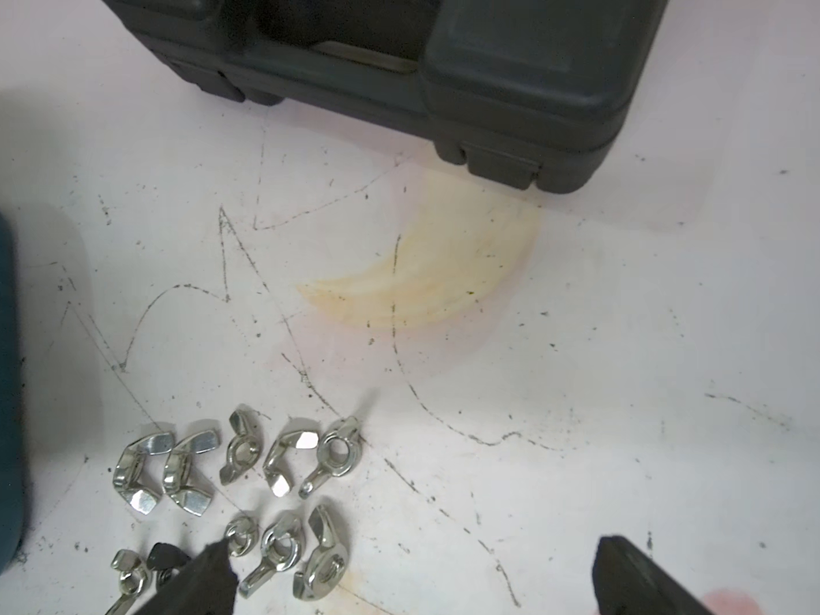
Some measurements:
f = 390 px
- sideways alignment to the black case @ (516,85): Right by 3.2 cm
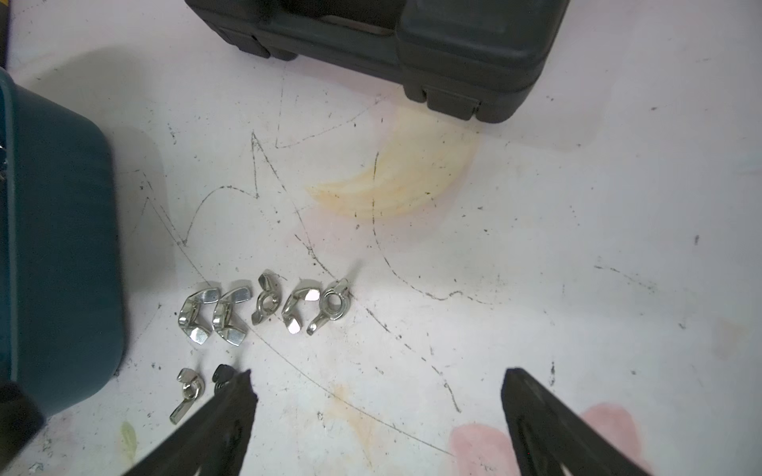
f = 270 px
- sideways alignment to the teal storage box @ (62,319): Left by 20.5 cm
